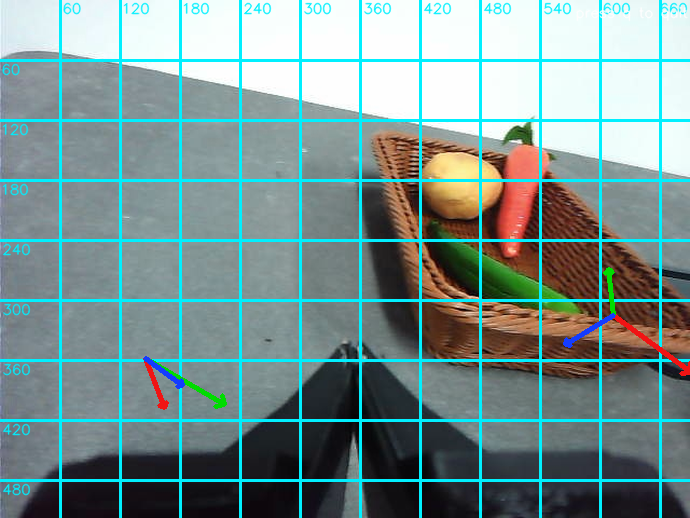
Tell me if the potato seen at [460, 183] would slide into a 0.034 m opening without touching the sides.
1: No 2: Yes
1
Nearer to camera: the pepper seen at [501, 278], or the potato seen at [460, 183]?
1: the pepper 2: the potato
1
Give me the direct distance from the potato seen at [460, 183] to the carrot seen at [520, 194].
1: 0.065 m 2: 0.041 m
1
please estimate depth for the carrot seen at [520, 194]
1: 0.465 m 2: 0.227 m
1
